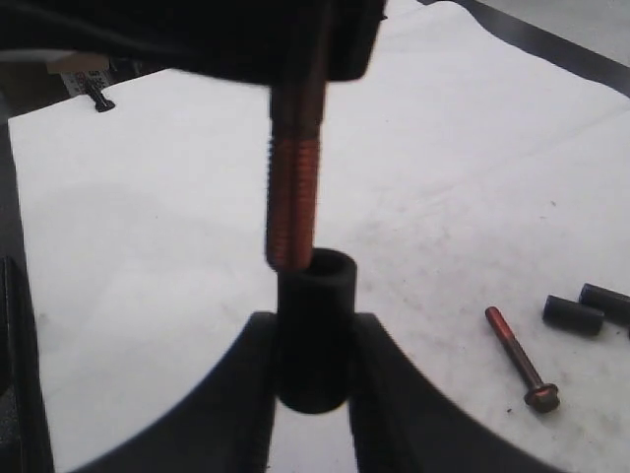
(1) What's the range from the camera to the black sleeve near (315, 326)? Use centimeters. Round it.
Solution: 10 cm
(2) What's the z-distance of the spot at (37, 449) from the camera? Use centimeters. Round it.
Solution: 30 cm
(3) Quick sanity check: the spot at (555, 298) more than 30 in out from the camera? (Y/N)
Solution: N
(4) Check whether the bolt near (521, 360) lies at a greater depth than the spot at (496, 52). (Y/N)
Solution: N
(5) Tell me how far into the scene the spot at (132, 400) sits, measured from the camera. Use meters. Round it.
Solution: 0.32 m
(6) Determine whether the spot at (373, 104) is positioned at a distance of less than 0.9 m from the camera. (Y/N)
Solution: Y
